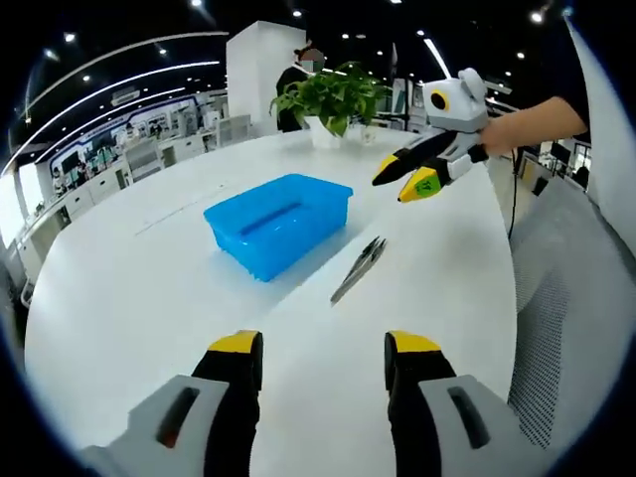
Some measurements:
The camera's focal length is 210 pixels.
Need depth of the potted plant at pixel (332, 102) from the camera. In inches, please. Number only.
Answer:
22.8
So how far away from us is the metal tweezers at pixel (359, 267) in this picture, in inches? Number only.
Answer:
9.1
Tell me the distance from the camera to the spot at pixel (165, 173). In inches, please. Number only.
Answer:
25.6
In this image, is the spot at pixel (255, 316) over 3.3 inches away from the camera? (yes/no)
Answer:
Yes.
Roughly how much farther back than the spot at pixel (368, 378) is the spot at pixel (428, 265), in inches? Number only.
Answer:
3.9
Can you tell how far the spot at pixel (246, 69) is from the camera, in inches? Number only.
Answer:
92.4
